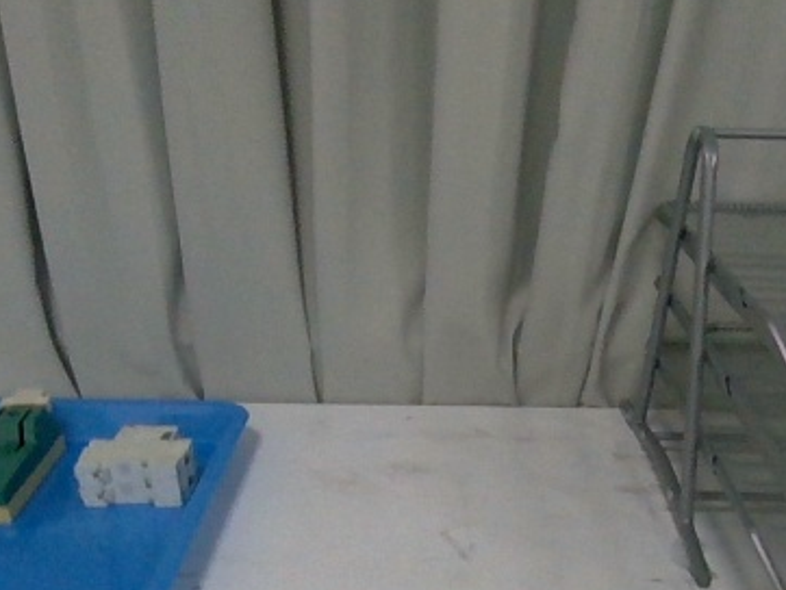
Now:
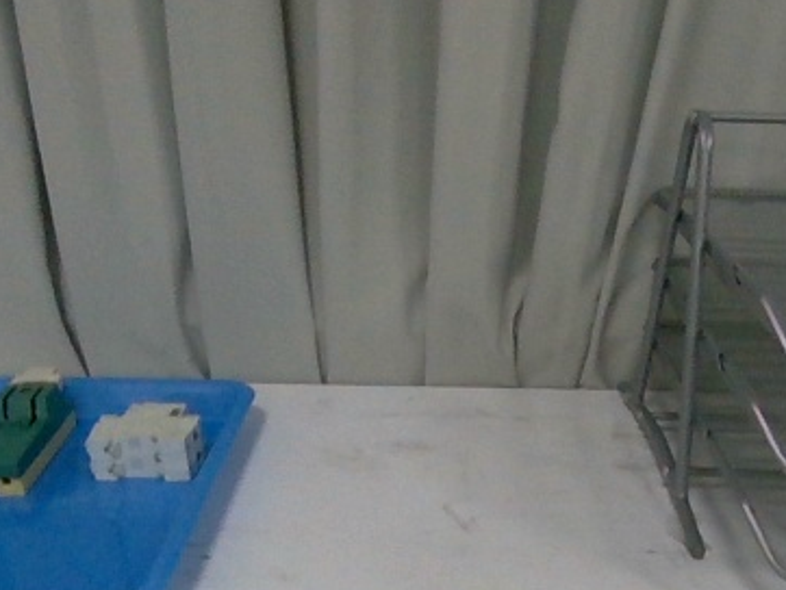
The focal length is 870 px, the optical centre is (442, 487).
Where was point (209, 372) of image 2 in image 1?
[203, 392]
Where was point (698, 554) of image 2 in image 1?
[703, 582]
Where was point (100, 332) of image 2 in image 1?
[91, 352]
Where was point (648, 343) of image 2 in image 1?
[650, 362]
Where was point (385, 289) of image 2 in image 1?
[381, 307]
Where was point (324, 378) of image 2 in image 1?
[320, 397]
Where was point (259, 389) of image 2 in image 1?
[253, 409]
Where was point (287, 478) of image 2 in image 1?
[281, 503]
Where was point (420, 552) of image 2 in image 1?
[417, 581]
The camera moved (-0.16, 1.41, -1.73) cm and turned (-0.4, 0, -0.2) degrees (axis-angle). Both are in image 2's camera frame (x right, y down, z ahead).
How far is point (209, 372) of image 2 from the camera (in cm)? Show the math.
In image 1: (203, 392)
Lens distortion: small
With the camera's turn undone = (203, 392) rotated by (0.4, 0, 0.2) degrees = (203, 385)
Disparity in y = 385 − 372 = 13 px
Pixels from centre = 385 − 487 = -102 px
Depth = (focal length × move down − pixels from centre × move ahead) / disparity = (870 × 1.41 − (-102) × (-1.73)) / 13 = (1226.7 − 176.46) / 13 = 1050.24 / 13 = 80.8 cm
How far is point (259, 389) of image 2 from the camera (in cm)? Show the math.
In image 1: (253, 409)
Lens distortion: small
With the camera's turn undone = (253, 409) rotated by (0.4, 0, 0.2) degrees = (253, 402)
Disparity in y = 402 − 389 = 13 px
Pixels from centre = 402 − 487 = -85 px
Depth = (focal length × move down − pixels from centre × move ahead) / disparity = (870 × 1.41 − (-85) × (-1.73)) / 13 = (1226.7 − 147.05) / 13 = 1079.65 / 13 = 83.1 cm
